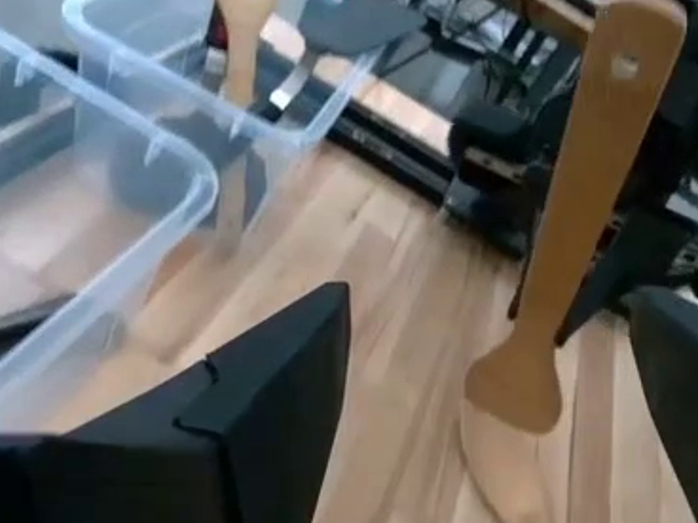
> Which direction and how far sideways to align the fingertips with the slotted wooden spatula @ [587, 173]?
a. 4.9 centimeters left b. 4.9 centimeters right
b
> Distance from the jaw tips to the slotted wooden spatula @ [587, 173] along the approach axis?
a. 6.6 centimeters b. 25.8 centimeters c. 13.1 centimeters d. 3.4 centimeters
c
